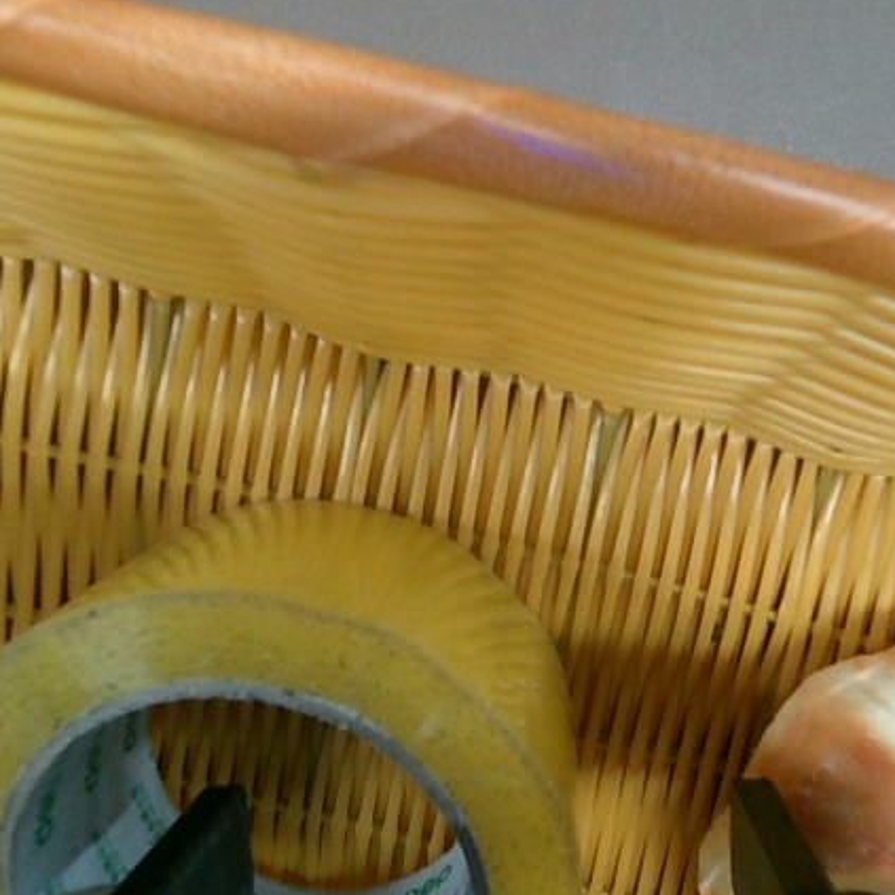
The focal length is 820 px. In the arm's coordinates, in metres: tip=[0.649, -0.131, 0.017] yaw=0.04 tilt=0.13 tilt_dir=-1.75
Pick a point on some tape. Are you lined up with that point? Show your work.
Tape: at (352, 618)
Going straight down, the gripper lands at: (492, 794)
Offset right in the picture ≈ -0.016 m
Offset up in the picture ≈ 0.053 m
Picture right, in the arm's axes = (cos(yaw), sin(yaw)) = (cos(0.04), sin(0.04)) = (0.999, 0.040)
Picture up, in the arm's axes = (-sin(yaw), cos(yaw)) = (-0.040, 0.999)
Move = offset right × picture right + offset up × picture up = -0.016 × (0.999, 0.040) + 0.053 × (-0.040, 0.999) = (-0.018, 0.052) m
New position = tip + move = (0.649, -0.131) + (-0.018, 0.052) = (0.631, -0.079) m
Length of the move = √((-0.018)² + 0.052²) = 0.055 m
Lined up (within 0.02 m)? 0.055 ≥ 0.02, so no
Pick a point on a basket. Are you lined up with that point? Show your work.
Basket: at (769, 417)
Going straight down, the gripper lands at: (492, 794)
Offset right in the picture ≈ 0.050 m
Offset up in the picture ≈ 0.076 m
Picture right, in the arm's axes = (cos(yaw), sin(yaw)) = (cos(0.04), sin(0.04)) = (0.999, 0.040)
Picture up, in the arm's axes = (-sin(yaw), cos(yaw)) = (-0.040, 0.999)
Move = offset right × picture right + offset up × picture up = 0.050 × (0.999, 0.040) + 0.076 × (-0.040, 0.999) = (0.047, 0.078) m
New position = tip + move = (0.649, -0.131) + (0.047, 0.078) = (0.696, -0.053) m
Length of the move = √(0.047² + 0.078²) = 0.091 m
Lined up (within 0.02 m)? 0.091 ≥ 0.02, so no
